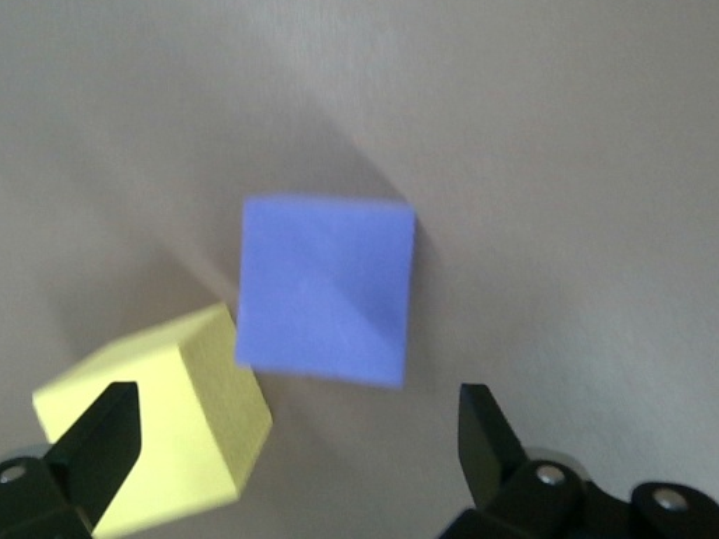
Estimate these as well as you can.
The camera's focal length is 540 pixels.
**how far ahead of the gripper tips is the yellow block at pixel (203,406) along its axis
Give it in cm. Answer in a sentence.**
The forward distance from the fingertips along the approach axis to the yellow block at pixel (203,406) is 3.0 centimetres.

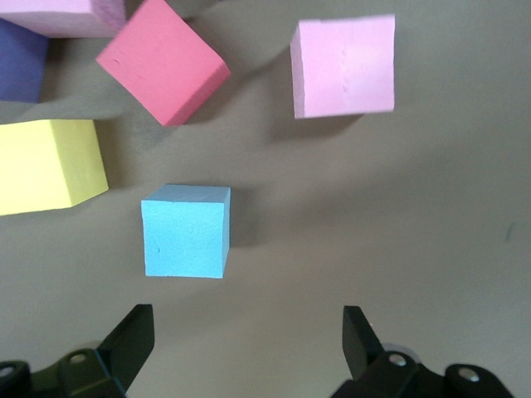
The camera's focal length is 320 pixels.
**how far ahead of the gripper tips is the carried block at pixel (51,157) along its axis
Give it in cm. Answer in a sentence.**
The forward distance from the fingertips along the approach axis to the carried block at pixel (51,157) is 6.3 centimetres.

